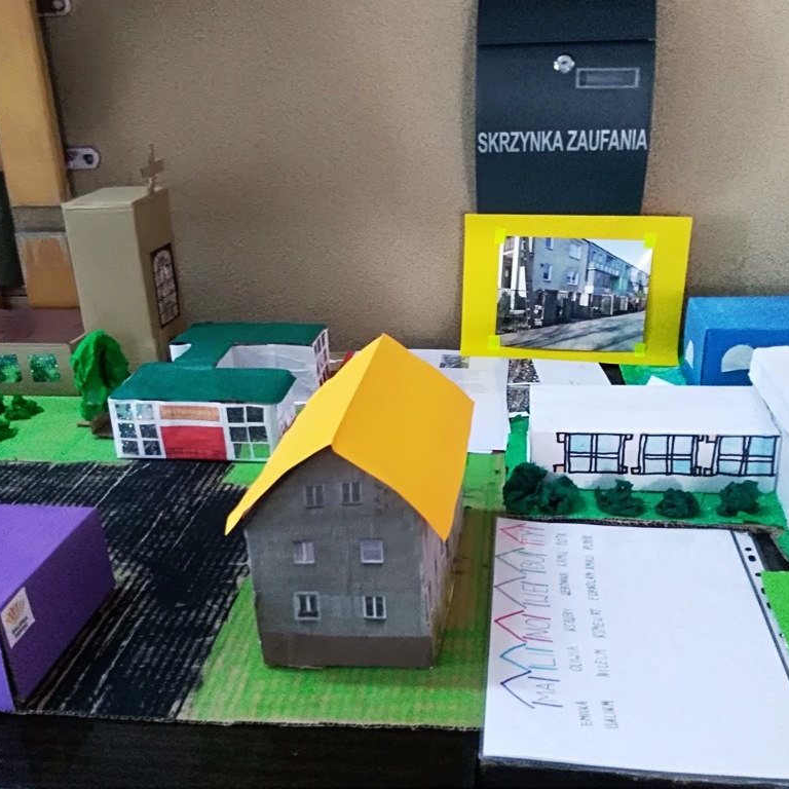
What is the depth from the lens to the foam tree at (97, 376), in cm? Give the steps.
Opposite edges: (90, 332), (106, 410)
Real span across the view ≈ 10.5 cm
Span in the image = sqrt((106 - 90)^2 + (410 - 332)^2) = 80 px
Focal length ≈ 790 px
Depth = focal length * real span / span in the image = 790 * 10.5 / 80 = 103.7 cm
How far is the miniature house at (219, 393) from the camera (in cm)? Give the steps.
Opposite edges: (114, 390), (317, 388)
Real span across the view ≈ 27.5 cm
Span in the image = sqrt((317 - 114)^2 + (390 - 388)^2) = 203 px
Depth = focal length * real span / span in the image = 790 * 27.5 / 203 = 107.0 cm
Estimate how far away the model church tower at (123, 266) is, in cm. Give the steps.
Opposite edges: (108, 186), (138, 366)
Real span across the view ≈ 28.0 cm
Span in the image = sqrt((138 - 108)^2 + (366 - 186)^2) = 182 px
Depth = focal length * real span / span in the image = 790 * 28.0 / 182 = 121.5 cm
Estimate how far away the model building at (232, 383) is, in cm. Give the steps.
Opposite edges: (115, 389), (313, 393)
Real span across the view ≈ 26.8 cm
Span in the image = sqrt((313 - 115)^2 + (393 - 389)^2) = 198 px
Depth = focal length * real span / span in the image = 790 * 26.8 / 198 = 106.9 cm
